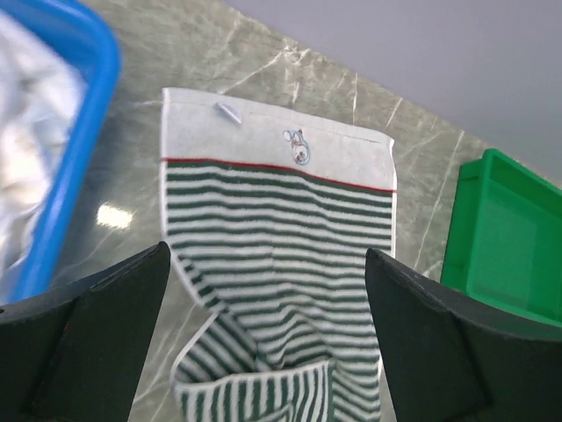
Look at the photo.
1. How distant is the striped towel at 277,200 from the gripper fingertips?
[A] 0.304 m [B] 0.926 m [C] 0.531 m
[A] 0.304 m
